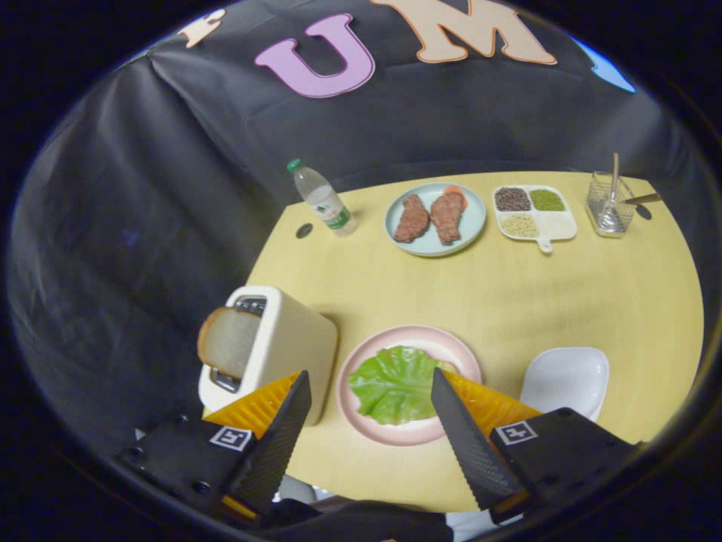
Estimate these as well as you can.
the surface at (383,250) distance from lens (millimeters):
500
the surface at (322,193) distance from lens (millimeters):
472
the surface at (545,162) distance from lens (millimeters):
490
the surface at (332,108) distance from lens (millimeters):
548
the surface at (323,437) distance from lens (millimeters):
312
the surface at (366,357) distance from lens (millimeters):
358
